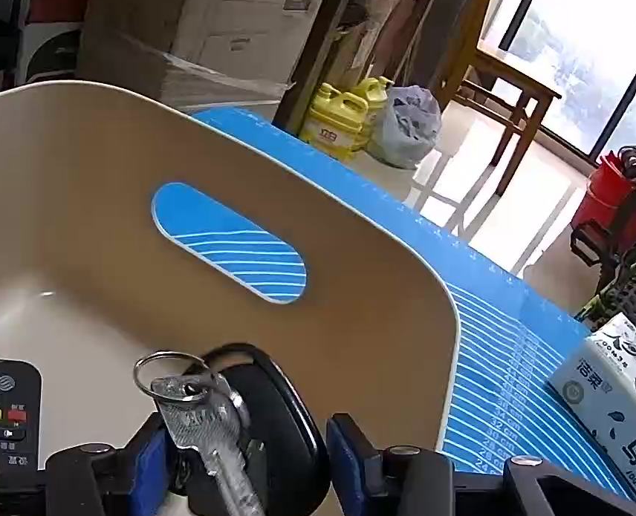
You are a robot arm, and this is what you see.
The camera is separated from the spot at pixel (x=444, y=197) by 178.0 centimeters.
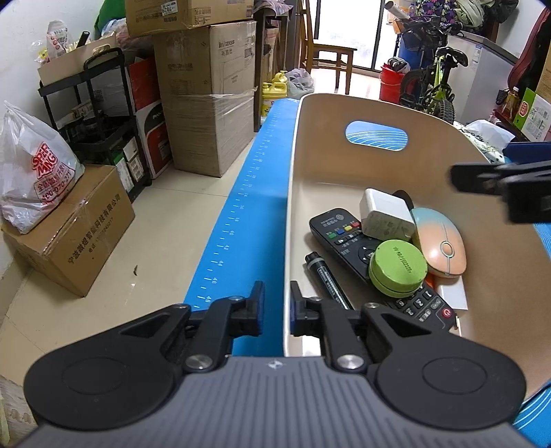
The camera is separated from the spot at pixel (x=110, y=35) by 52.9 centimeters.
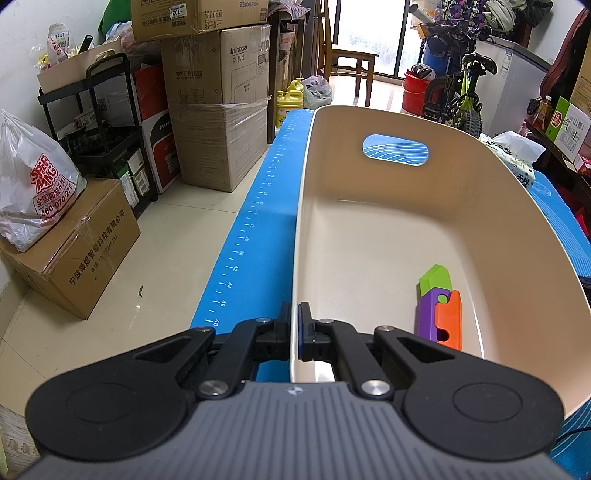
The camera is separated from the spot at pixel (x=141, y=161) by 89.1 centimeters.
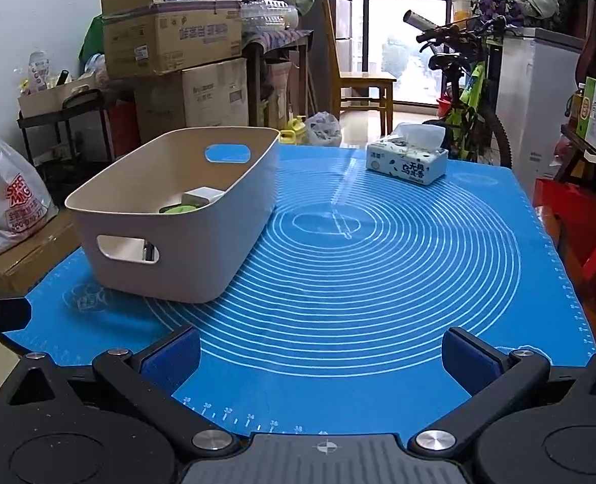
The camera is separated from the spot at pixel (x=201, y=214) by 34.1 centimeters.
